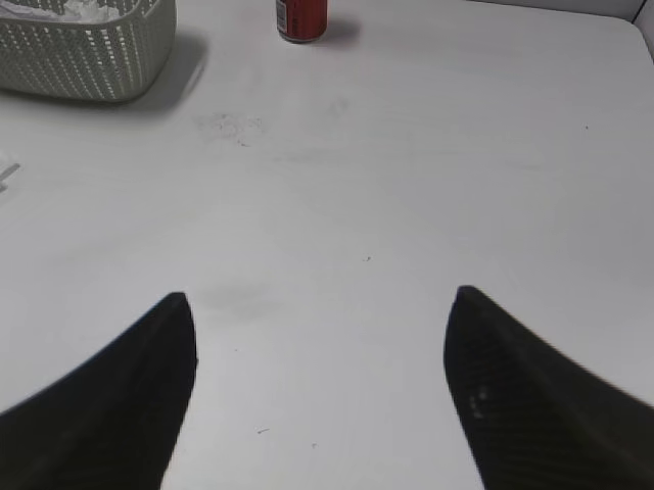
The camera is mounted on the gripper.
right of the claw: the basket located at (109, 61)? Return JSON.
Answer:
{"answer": false}
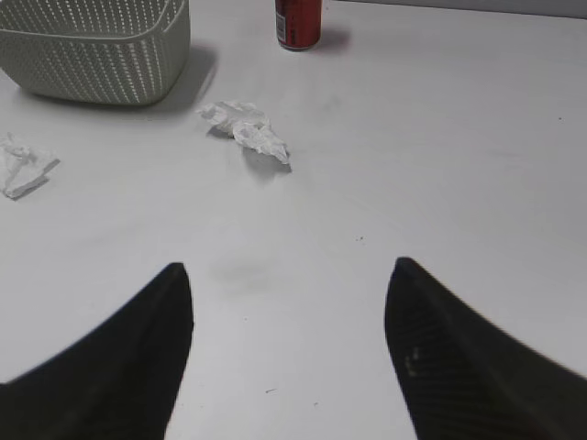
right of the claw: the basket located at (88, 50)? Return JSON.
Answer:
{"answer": false}
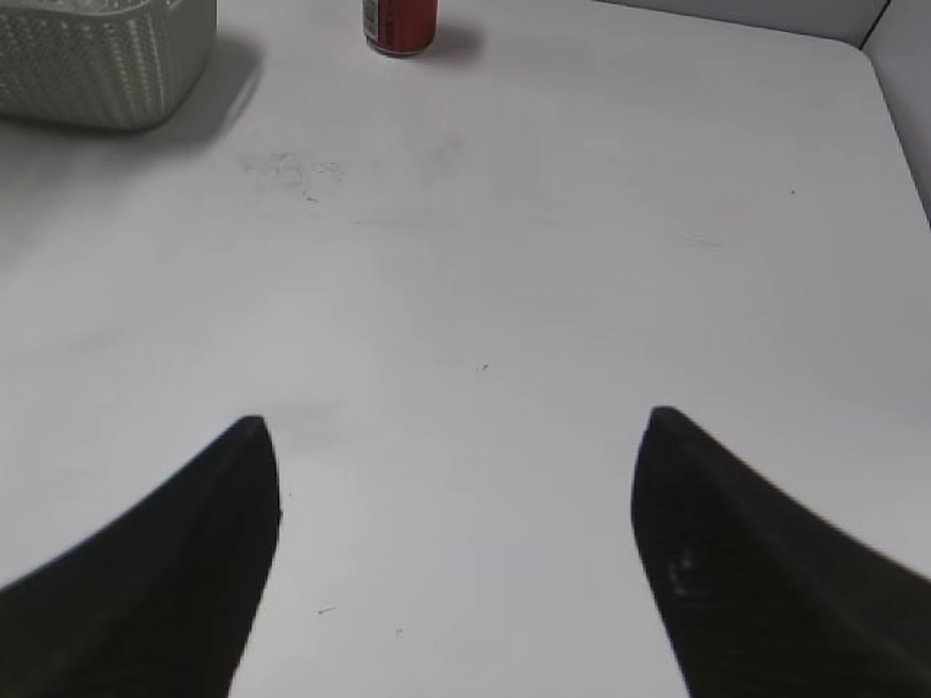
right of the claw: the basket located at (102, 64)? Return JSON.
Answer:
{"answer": false}
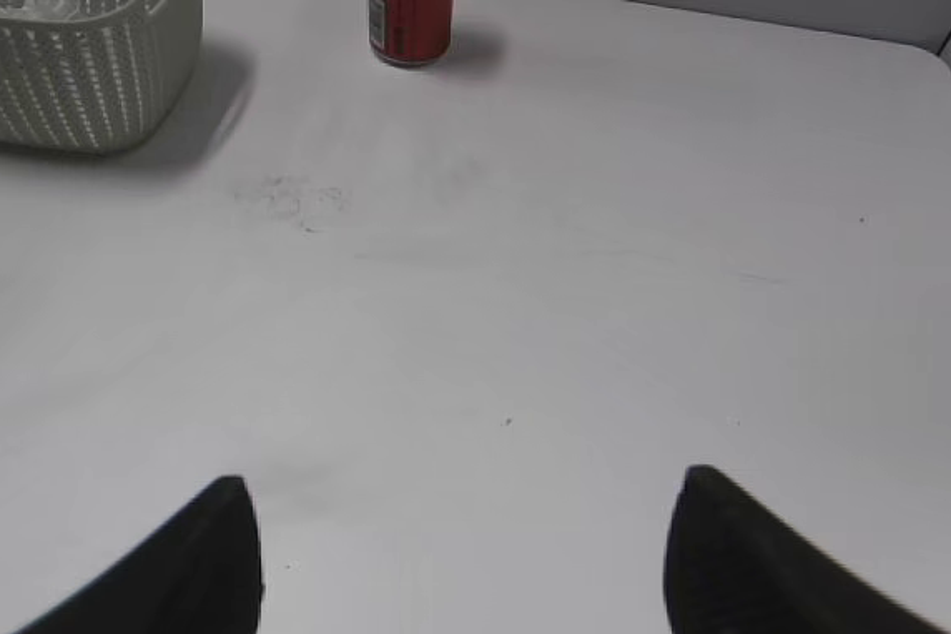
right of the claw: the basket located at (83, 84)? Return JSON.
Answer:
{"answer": false}
